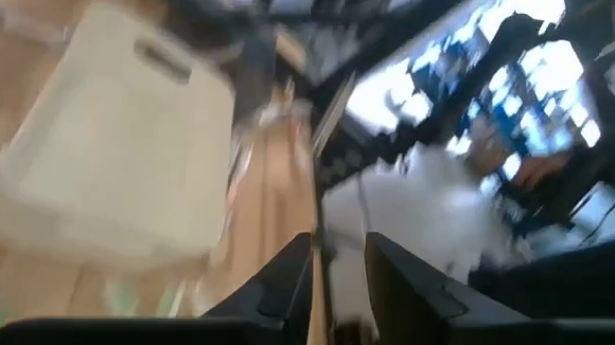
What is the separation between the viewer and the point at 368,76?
0.620 m

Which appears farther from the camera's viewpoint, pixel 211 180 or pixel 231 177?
pixel 231 177

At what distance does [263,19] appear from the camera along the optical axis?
52.8 centimetres

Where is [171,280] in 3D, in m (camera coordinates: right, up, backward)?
(-0.117, -0.094, -0.294)

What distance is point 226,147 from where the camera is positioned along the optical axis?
0.313m

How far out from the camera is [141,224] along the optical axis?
8.60 inches

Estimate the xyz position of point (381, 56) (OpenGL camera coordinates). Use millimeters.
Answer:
(126, 198, -588)

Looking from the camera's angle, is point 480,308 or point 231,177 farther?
point 231,177

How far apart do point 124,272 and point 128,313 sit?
0.106ft

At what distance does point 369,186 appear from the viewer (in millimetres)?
2711

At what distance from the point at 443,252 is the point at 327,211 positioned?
9.372 feet

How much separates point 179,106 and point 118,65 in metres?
0.057

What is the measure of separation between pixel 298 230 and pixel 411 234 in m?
2.520

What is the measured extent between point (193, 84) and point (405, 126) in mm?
548

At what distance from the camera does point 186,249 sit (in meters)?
0.233

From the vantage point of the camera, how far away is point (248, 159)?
0.455 metres

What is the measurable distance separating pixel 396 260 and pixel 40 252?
10.33 inches

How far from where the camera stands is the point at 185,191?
0.259 meters

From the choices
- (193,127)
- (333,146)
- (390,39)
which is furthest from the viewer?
(333,146)

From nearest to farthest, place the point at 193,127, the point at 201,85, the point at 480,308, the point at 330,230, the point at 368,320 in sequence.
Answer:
the point at 480,308 → the point at 193,127 → the point at 201,85 → the point at 368,320 → the point at 330,230

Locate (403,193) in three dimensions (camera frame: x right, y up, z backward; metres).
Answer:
(0.866, -0.187, -3.079)

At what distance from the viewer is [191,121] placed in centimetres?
30.7
